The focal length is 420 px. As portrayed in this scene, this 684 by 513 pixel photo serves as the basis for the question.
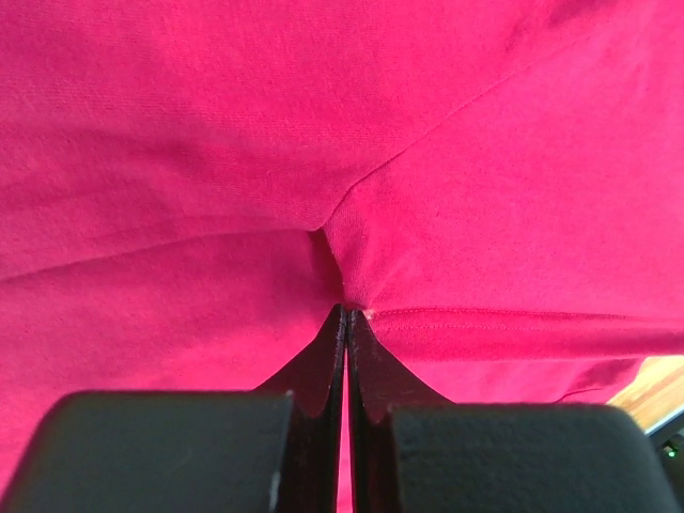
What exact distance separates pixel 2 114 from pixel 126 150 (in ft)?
0.080

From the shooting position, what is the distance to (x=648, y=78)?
15.3 cm

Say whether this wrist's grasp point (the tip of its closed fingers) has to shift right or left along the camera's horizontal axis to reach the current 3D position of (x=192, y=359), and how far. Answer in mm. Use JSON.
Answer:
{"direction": "left", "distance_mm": 51}

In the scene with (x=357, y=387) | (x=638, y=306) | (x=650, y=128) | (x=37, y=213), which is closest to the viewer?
(x=357, y=387)

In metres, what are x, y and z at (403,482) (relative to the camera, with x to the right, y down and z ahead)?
(0.004, 0.016, 0.030)

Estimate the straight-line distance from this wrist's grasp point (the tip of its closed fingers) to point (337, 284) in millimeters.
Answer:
12

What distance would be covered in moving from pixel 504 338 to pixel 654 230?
85 mm

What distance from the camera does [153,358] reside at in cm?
13.2

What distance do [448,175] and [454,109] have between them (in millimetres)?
22

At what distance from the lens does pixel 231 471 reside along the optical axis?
3.0cm

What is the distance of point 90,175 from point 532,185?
0.145 meters

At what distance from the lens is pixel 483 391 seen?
0.756 ft

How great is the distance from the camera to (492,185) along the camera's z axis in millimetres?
150

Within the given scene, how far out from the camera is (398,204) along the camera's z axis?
0.140 metres

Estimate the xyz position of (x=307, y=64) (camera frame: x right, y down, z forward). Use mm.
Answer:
(-11, -51, 108)

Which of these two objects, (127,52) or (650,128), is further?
(650,128)

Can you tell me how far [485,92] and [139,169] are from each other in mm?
107

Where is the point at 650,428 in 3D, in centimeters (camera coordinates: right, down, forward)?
(28.2, 15.8, 38.6)

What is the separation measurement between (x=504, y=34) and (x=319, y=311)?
107 millimetres

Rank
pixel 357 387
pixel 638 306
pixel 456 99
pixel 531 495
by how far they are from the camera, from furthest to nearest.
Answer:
pixel 638 306 > pixel 456 99 > pixel 357 387 > pixel 531 495

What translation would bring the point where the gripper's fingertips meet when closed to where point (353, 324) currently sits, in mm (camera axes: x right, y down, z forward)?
(2, -2, -27)

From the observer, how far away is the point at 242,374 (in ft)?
0.504

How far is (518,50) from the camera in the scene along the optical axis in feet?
0.420

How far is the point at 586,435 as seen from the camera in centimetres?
3.1

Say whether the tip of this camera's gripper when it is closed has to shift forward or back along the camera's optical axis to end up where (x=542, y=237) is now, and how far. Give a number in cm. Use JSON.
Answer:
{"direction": "forward", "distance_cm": 2.0}

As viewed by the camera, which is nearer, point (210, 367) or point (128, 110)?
point (128, 110)
